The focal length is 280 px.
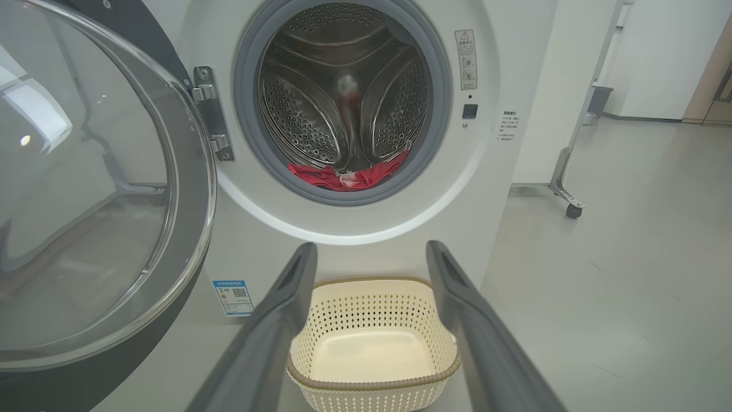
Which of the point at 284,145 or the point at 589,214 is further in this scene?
the point at 589,214

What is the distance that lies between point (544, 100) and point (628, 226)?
0.54 meters

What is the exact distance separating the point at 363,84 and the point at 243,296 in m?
0.47

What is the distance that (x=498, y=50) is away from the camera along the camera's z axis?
37.8 centimetres

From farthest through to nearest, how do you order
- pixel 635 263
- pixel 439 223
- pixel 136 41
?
pixel 635 263 > pixel 439 223 > pixel 136 41

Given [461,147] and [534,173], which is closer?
[461,147]

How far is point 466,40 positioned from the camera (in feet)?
1.24

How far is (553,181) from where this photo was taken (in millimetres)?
1107

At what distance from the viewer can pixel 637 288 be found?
71.9 centimetres

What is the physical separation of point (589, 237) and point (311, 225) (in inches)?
36.84

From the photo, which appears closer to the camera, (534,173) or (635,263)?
(635,263)

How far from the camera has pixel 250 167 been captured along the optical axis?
455 mm

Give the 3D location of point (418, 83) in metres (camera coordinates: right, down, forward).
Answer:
(0.079, -0.207, 0.424)

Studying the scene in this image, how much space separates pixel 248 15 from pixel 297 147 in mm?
187

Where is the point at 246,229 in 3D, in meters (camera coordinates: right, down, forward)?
(-0.216, 0.018, 0.500)

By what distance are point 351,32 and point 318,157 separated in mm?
196

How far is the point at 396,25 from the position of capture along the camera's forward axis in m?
0.40

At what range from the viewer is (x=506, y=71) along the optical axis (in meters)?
0.39

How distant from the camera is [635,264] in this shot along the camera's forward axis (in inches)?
31.35

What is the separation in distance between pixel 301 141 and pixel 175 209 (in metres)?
0.22

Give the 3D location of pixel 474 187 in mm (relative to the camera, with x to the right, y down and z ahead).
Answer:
(185, -54, 484)

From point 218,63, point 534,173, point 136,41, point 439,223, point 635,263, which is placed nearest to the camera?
point 136,41

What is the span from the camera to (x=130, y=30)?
251 millimetres
